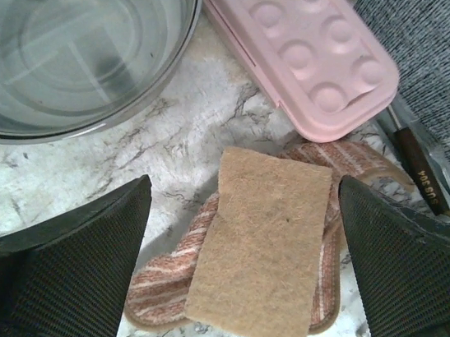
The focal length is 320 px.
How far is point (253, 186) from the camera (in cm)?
27.9
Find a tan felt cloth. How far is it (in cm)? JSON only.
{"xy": [252, 288], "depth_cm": 25.6}
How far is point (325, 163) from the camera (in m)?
0.291
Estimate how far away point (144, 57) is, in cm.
35.1
